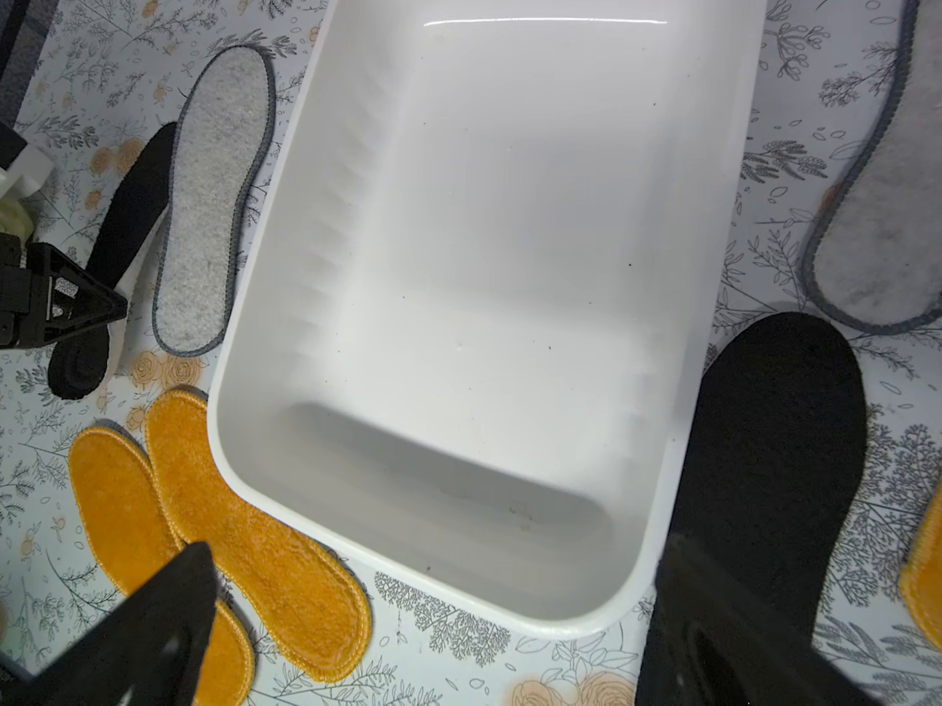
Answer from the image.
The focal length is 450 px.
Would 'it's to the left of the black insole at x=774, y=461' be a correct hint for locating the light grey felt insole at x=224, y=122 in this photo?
yes
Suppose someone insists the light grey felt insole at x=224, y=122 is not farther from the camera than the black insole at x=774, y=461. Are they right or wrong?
wrong
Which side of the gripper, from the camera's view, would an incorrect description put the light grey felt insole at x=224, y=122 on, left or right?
right
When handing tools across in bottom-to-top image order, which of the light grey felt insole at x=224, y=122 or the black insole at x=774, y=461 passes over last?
the light grey felt insole
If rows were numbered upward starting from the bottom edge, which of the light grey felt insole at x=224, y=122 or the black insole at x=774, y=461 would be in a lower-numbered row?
the black insole
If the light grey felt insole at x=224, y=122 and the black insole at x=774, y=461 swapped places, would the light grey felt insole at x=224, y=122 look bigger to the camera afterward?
yes
